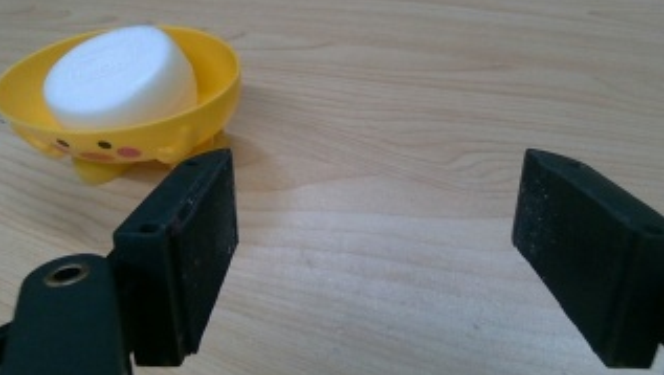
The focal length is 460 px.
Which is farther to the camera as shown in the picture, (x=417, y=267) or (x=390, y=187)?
(x=390, y=187)

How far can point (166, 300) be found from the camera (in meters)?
0.07

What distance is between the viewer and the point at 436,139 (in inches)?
9.29

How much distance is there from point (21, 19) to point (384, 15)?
0.30m

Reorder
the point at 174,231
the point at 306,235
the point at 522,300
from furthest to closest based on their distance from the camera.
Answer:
1. the point at 306,235
2. the point at 522,300
3. the point at 174,231

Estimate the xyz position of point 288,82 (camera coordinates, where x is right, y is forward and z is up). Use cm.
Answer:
(-2.7, 27.9, 6.5)

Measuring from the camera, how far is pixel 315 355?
18.2 cm

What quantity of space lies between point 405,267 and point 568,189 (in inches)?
4.70

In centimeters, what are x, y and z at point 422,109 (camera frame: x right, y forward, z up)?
(5.0, 25.0, 4.3)

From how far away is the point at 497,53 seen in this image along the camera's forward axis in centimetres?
26.9

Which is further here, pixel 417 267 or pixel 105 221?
pixel 105 221

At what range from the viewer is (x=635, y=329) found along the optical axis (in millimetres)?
72

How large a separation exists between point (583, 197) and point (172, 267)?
70 mm

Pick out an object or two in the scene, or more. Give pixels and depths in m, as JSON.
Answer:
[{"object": "white soap bar", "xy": [120, 74], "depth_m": 0.202}, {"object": "yellow duck-faced dish", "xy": [151, 141], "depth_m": 0.197}]

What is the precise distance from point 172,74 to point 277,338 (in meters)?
0.12

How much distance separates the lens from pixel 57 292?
6.4 centimetres

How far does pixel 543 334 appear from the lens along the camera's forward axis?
0.571 ft

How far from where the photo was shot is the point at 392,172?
8.95 inches
